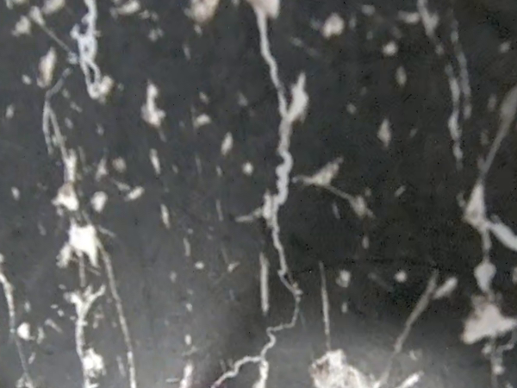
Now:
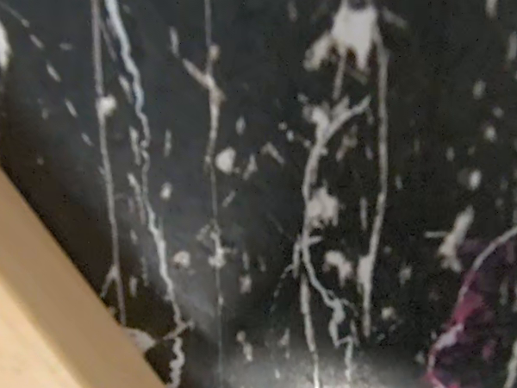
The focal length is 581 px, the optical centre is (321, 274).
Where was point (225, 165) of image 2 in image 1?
[24, 334]
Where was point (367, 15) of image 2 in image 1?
[89, 230]
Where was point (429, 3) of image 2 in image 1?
[126, 220]
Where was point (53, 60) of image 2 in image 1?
out of view
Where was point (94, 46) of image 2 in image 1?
out of view
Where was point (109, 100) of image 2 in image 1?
out of view
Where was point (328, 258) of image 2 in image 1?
out of view
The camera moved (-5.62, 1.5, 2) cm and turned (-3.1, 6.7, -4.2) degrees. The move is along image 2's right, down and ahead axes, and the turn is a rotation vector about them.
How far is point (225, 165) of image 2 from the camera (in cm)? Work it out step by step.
Same point in image 1: (24, 334)
Lens distortion: small, but non-square pixels can throw off triangulation
Estimated depth ≈ 8.4 cm
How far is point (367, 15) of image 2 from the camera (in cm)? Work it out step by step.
Same point in image 1: (89, 230)
Lens distortion: small, but non-square pixels can throw off triangulation
Estimated depth ≈ 7.4 cm
